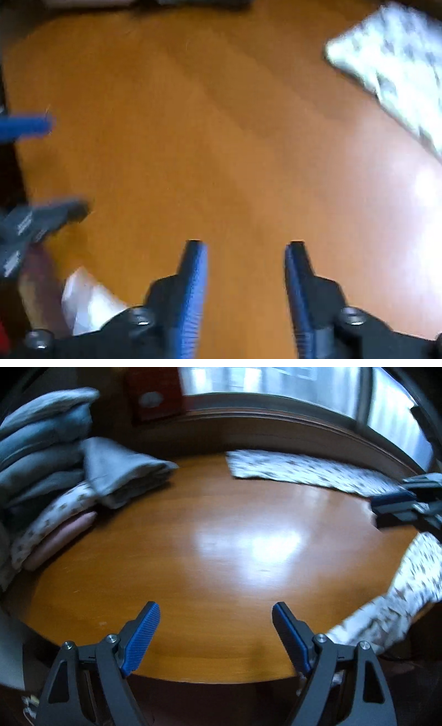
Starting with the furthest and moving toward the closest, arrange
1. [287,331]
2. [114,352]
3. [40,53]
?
[40,53] > [287,331] > [114,352]

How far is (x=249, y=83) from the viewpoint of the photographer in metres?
0.296

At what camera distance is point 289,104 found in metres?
0.275

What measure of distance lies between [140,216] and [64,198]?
8.2 cm

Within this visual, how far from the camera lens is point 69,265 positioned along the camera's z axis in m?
0.248

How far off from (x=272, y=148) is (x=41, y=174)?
0.218m

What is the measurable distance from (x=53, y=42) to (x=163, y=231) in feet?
1.161

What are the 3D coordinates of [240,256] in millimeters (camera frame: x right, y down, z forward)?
(12, 51, 224)

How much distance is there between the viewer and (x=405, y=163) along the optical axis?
0.228 meters

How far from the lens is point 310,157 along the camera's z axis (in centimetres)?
24.9

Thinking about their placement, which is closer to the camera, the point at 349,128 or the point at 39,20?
the point at 349,128

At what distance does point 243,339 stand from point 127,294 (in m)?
0.087

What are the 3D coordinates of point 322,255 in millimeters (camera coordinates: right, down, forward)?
(65, 50, 212)

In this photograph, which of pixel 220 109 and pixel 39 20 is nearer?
pixel 220 109

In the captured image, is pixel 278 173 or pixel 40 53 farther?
pixel 40 53

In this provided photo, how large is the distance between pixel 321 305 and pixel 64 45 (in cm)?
45.5

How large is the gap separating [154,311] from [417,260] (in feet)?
0.592

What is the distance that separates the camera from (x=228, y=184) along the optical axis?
0.827ft

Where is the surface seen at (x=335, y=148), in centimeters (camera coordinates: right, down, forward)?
(8.6, -2.3, 24.7)

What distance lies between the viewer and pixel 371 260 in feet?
0.665

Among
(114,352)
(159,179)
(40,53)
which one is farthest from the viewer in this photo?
(40,53)

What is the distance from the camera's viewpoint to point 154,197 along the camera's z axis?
0.260m

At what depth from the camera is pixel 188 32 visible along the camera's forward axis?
0.354m
